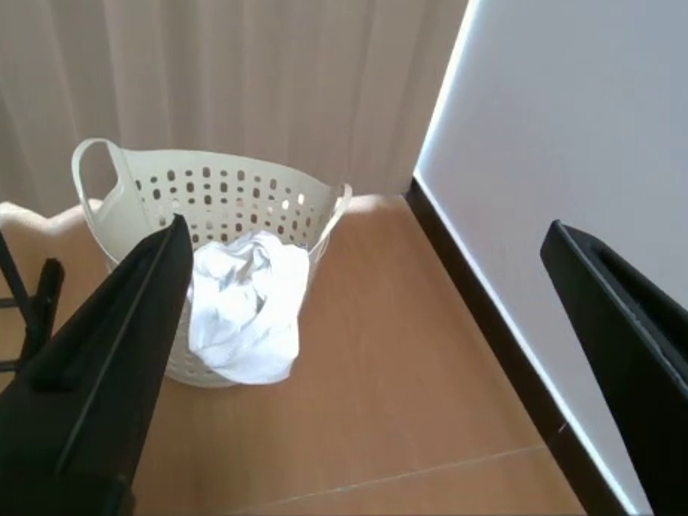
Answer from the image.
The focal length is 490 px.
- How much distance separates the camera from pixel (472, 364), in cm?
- 111.6 cm.
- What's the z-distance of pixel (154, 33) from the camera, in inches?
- 39.7 in.
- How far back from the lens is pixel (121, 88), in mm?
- 1057 mm.
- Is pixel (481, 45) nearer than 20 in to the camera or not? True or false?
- False.
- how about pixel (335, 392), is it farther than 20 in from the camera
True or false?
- True.
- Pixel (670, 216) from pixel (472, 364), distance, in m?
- 0.535 m.
